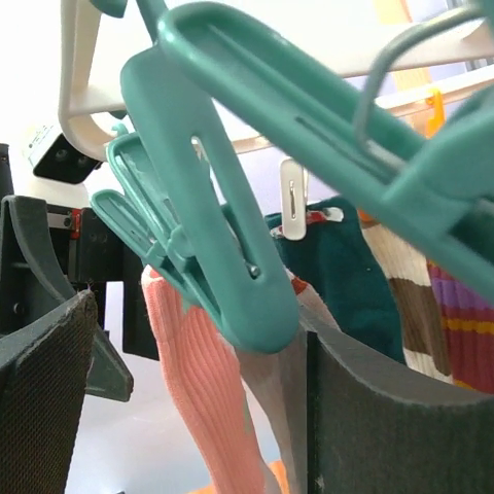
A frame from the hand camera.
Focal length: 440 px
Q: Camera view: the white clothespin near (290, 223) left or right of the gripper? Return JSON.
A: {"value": "right"}
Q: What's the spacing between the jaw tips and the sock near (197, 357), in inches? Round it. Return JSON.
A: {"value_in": 2}
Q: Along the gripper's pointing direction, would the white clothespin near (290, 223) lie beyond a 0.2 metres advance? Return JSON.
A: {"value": false}
